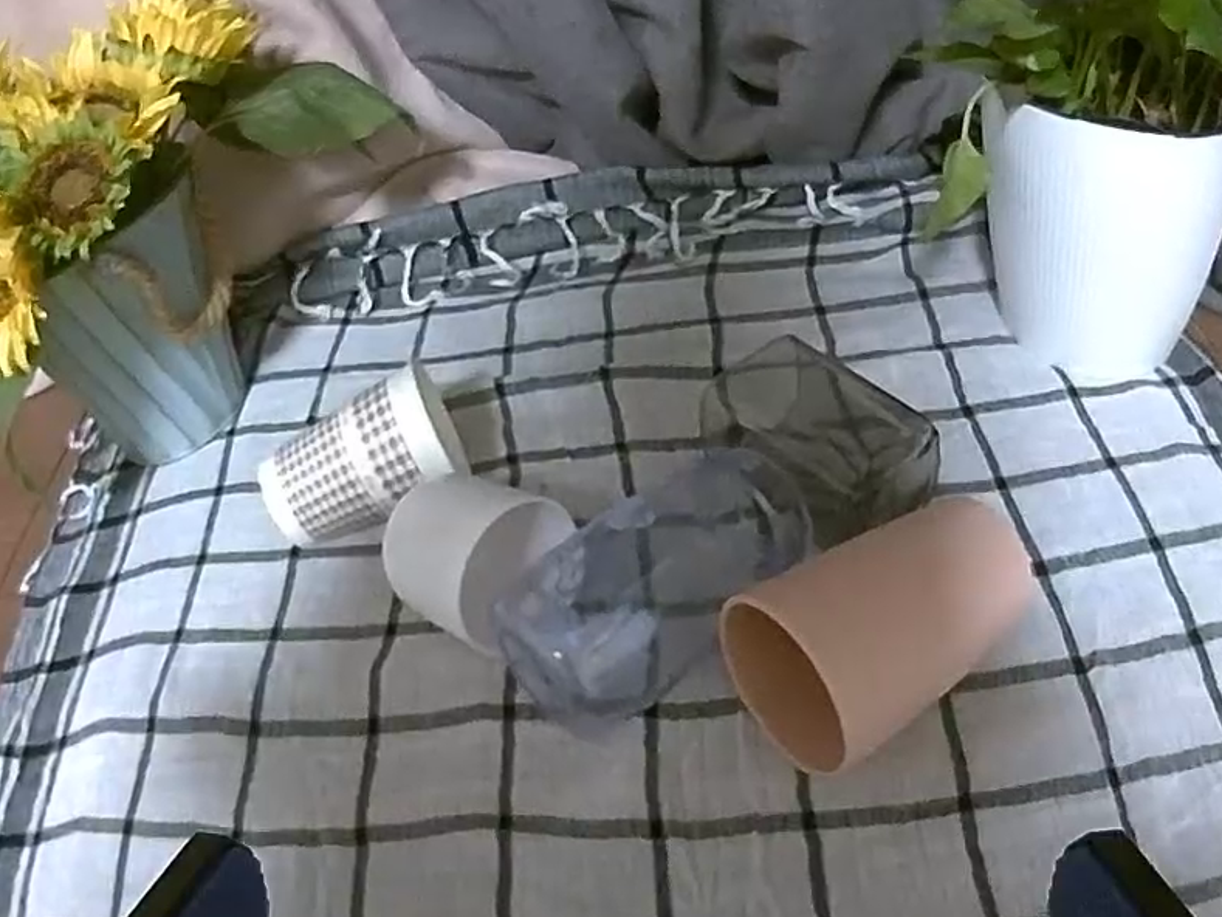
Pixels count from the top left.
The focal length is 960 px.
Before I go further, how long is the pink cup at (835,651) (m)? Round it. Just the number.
0.12
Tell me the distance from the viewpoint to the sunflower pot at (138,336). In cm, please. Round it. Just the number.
46
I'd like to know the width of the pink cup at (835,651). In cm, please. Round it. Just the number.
6
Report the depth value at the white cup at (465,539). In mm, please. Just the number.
366
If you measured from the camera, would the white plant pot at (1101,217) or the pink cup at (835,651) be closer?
pink cup
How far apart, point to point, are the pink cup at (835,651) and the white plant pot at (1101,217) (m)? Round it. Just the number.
0.26
